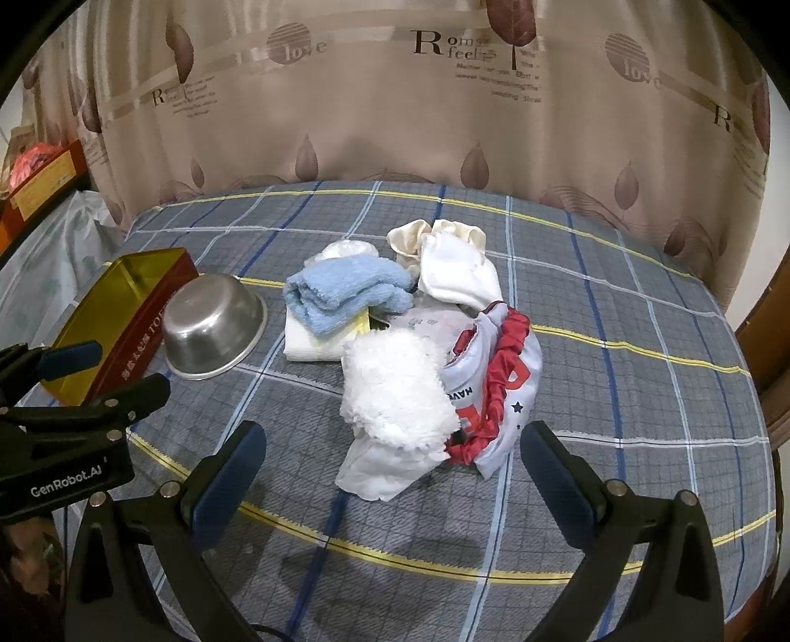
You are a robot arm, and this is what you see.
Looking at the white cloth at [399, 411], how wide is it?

6.1 cm

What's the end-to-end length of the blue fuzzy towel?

10.7 cm

